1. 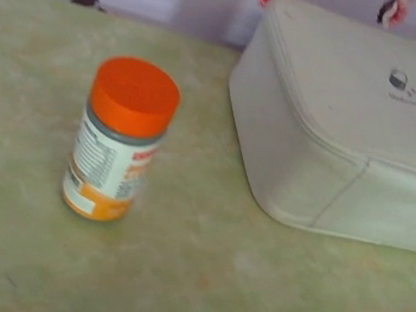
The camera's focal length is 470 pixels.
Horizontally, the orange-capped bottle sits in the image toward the left.
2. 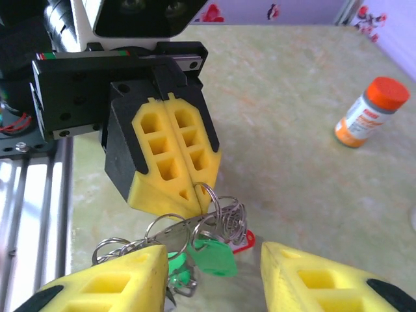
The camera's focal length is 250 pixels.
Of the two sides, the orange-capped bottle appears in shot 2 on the right.
